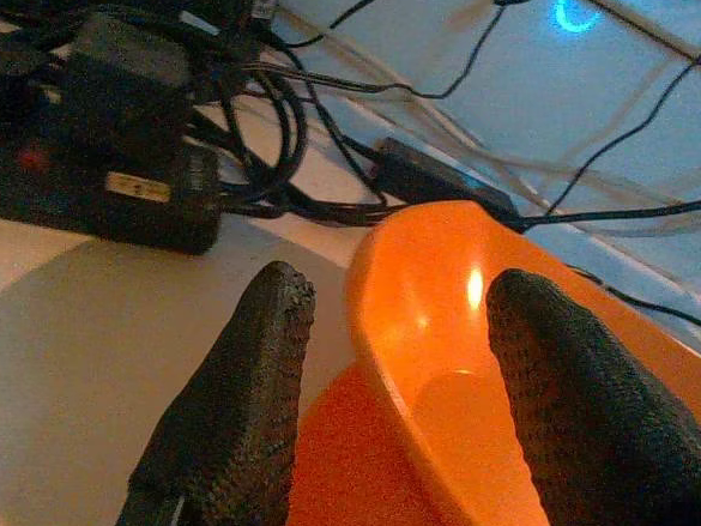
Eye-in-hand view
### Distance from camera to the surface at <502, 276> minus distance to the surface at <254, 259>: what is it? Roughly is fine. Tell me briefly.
Roughly -12 cm.

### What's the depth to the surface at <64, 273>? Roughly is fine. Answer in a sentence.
I'd say 17 cm.

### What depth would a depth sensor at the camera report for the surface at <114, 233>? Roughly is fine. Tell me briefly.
Approximately 19 cm.

